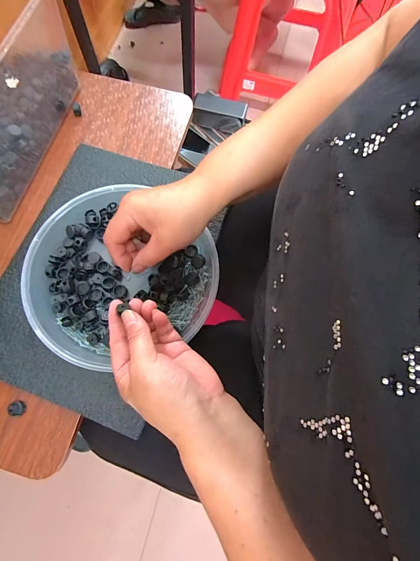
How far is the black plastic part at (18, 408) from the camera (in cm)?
35.5
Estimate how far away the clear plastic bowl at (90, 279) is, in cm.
37.9
